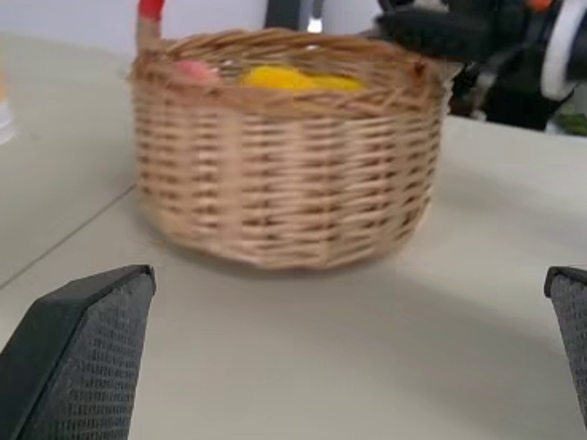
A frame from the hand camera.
How far from the camera would you say the spot at x=575, y=64 is? Report lengths in metres.
=> 0.328 m
Say the depth of the spot at x=118, y=182. Report lengths in metres.
=> 0.466 m
Say the depth of the spot at x=390, y=101. Report lengths in metres.
=> 0.343 m
Find the depth of the spot at x=220, y=254. Report lengths in metres.
=> 0.356 m
Depth reading at the spot at x=225, y=235? Report lengths in metres.
=> 0.348 m
Kindly provide the distance between the spot at x=287, y=107 and the spot at x=575, y=64. Report lengths in metres.
=> 0.151 m
What is the Euclidean distance between the spot at x=118, y=182 and the spot at x=390, y=101? Report lengths in metres.
=> 0.222 m
